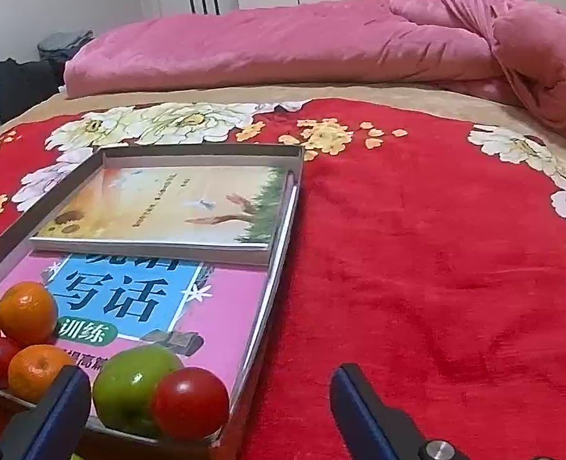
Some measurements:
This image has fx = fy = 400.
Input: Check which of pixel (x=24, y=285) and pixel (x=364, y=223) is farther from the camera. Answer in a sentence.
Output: Pixel (x=364, y=223) is more distant.
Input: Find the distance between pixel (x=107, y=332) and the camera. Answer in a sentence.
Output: Its depth is about 22.1 centimetres.
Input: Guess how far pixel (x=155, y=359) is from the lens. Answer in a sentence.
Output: Pixel (x=155, y=359) sits about 15.9 centimetres away.
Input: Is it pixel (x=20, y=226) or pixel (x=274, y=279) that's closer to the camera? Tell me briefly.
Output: Pixel (x=274, y=279), I think.
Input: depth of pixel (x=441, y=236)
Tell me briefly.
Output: Depth: 28.4 centimetres.
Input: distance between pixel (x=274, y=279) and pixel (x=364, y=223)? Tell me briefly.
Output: About 11.2 centimetres apart.
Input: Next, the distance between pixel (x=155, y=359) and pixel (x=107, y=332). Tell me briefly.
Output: Around 8.1 centimetres.
